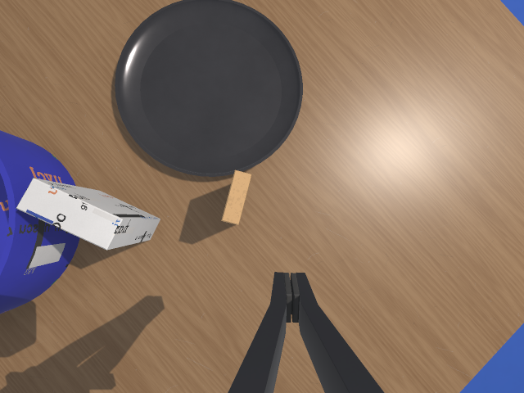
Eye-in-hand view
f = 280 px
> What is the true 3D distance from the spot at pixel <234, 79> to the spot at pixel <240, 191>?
~0.139 m
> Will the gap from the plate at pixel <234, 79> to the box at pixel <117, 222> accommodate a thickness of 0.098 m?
no
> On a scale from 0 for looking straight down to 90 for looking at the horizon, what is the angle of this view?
~6°
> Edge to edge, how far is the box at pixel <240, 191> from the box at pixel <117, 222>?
~0.065 m
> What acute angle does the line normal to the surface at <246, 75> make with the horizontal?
~90°
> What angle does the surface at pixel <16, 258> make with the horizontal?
~90°
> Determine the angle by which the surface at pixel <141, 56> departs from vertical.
~69°
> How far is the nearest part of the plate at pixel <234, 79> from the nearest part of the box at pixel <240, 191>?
~0.006 m
